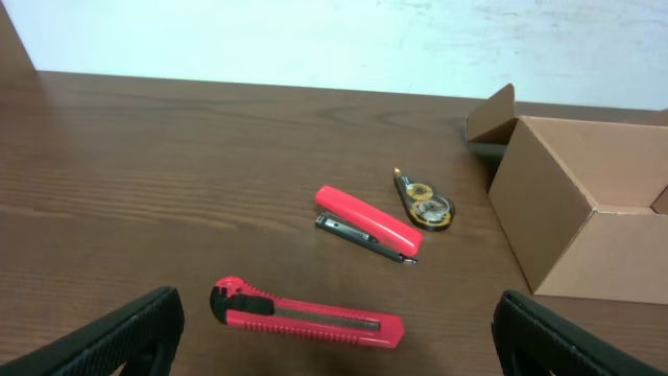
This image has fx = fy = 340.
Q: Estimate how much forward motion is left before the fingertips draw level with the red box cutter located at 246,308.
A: 112 mm
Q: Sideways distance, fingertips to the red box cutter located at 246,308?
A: left 65 mm
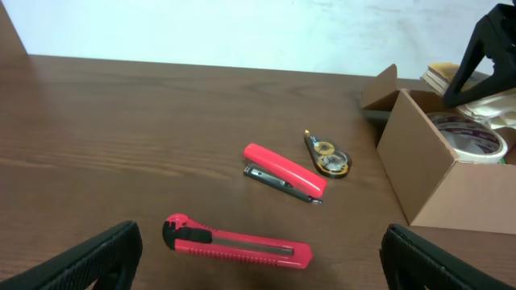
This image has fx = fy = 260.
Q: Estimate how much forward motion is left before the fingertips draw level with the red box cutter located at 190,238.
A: 112 mm
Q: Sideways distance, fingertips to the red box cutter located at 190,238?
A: left 65 mm
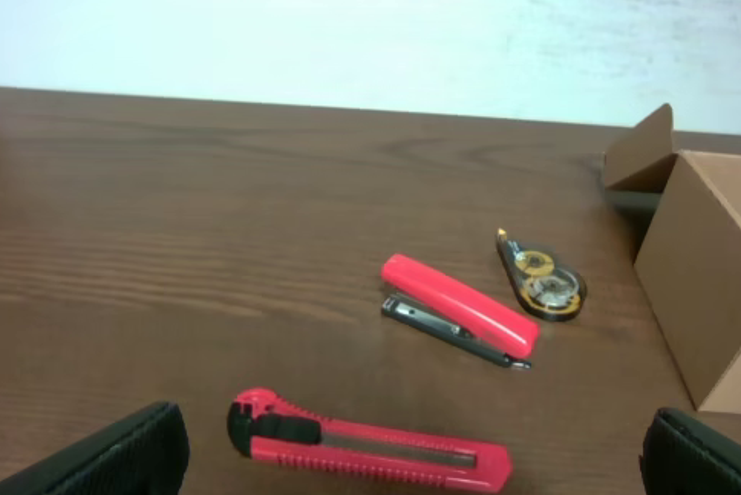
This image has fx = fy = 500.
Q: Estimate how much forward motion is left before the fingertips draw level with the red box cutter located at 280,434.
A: 112 mm
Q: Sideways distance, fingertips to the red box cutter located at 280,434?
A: left 65 mm
